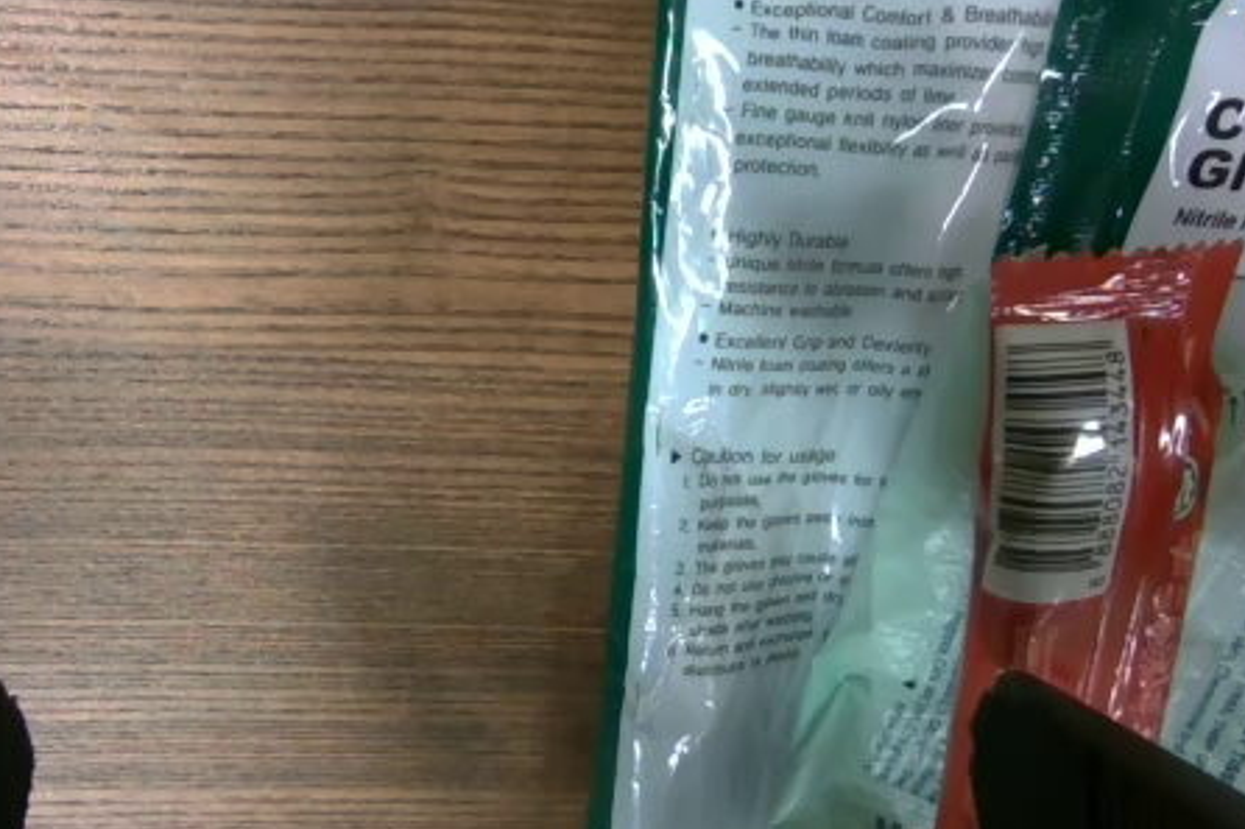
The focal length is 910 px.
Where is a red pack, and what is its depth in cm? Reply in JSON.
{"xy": [1104, 322], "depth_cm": 9.9}
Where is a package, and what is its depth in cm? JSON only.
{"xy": [855, 18], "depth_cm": 12.3}
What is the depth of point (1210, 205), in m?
0.13
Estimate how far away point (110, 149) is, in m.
0.14
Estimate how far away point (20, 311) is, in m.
0.14
